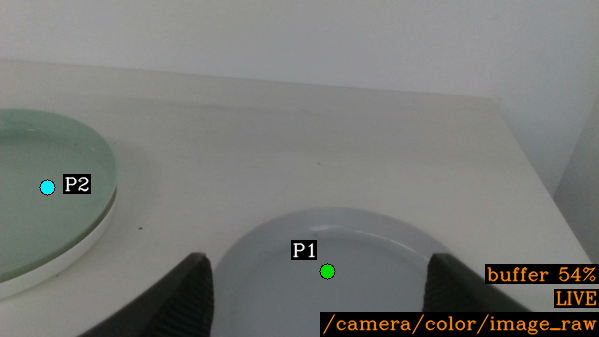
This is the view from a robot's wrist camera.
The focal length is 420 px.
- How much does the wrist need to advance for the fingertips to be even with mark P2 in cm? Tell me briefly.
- Estimated 25.4 cm.
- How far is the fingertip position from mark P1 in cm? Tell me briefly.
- Something like 19.6 cm.
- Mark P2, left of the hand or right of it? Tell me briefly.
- Left, as far as I can tell.
